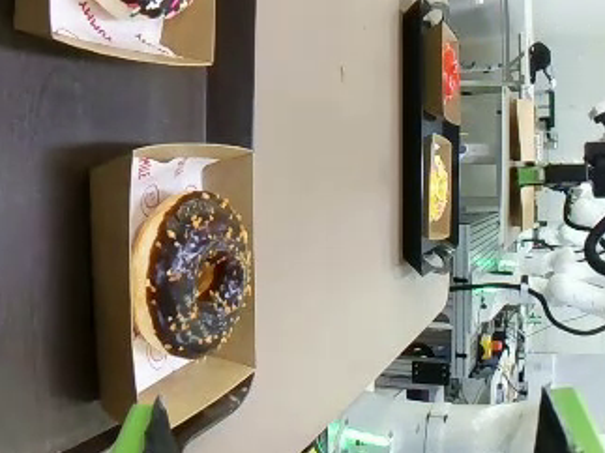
Which has the lower depth value, the point at (482,195) or the point at (384,79)?
the point at (384,79)
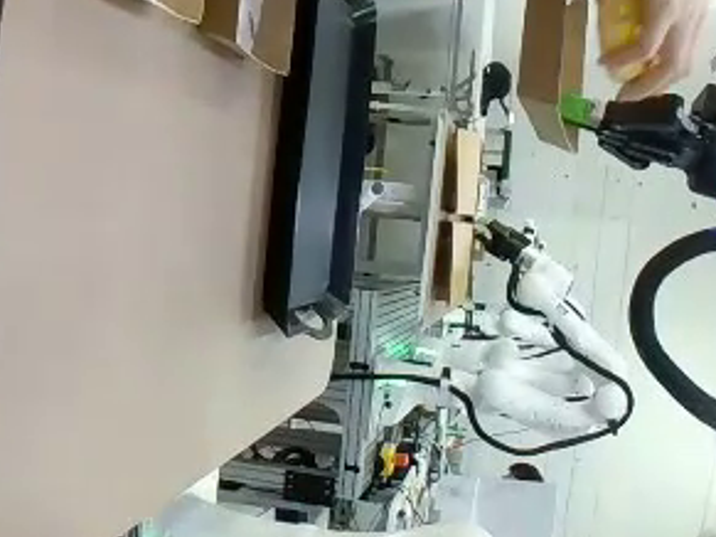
Which has the lower depth value, the point at (40,232) or the point at (141,299)?
the point at (40,232)
